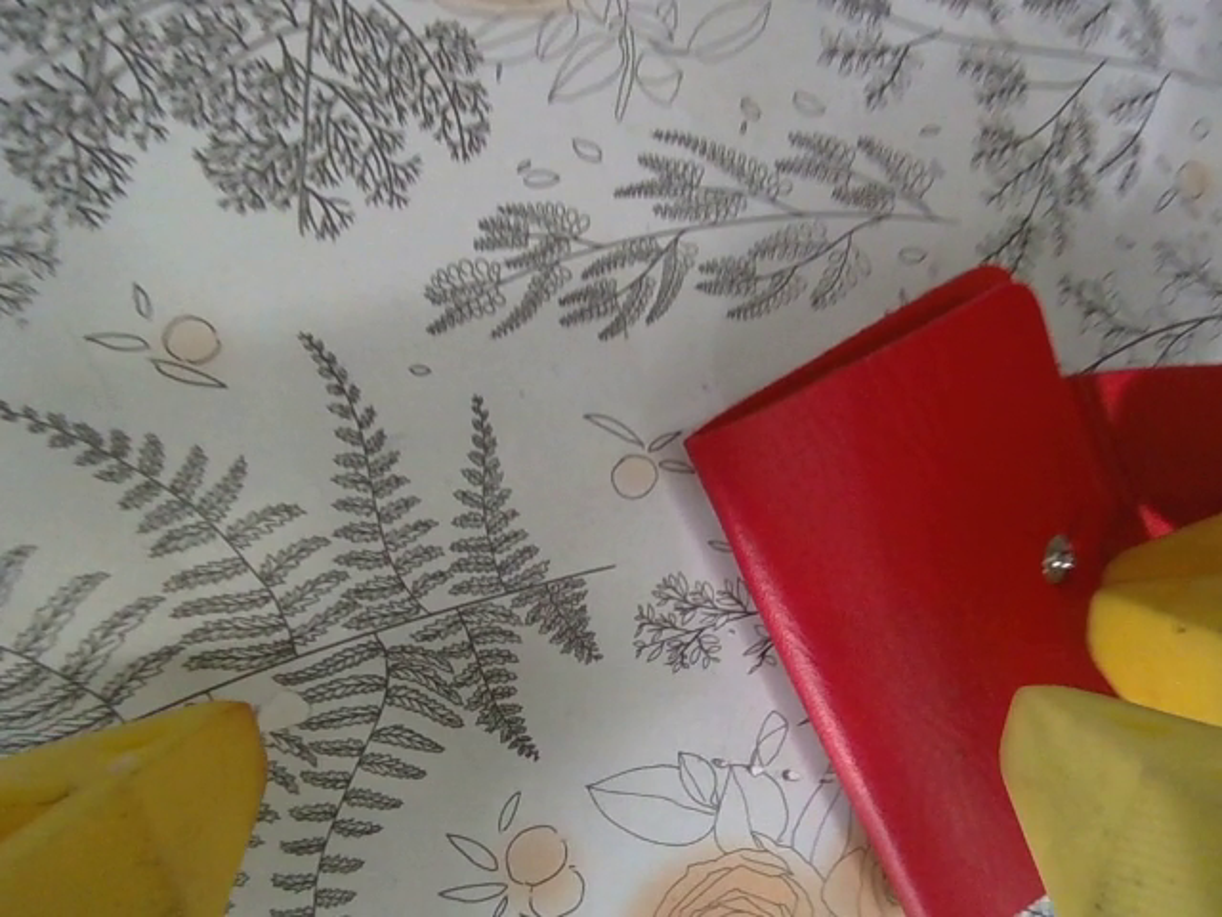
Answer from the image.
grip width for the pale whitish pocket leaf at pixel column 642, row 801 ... 13 mm
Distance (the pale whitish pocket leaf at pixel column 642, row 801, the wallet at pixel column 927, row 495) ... 74 mm
